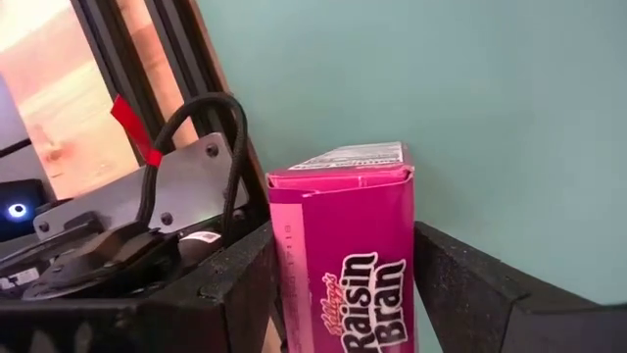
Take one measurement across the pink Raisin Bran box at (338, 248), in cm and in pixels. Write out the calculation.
Actual size ≈ 3.6 cm
Edges: (277, 250), (412, 247)
Size in pixels = √((412 − 277)² + (250 − 247)²) = 135 px
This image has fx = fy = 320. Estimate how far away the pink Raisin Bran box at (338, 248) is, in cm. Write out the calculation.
Depth = focal length × actual size / size in pixels = 320 × 3.6 / 135 = 8.5 cm
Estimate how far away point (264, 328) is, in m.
0.09
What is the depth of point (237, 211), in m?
0.20
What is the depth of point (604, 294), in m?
0.18
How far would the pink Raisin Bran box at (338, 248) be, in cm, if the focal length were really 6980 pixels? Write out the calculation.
Depth = focal length × actual size / size in pixels = 6980 × 3.6 / 135 = 186.1 cm
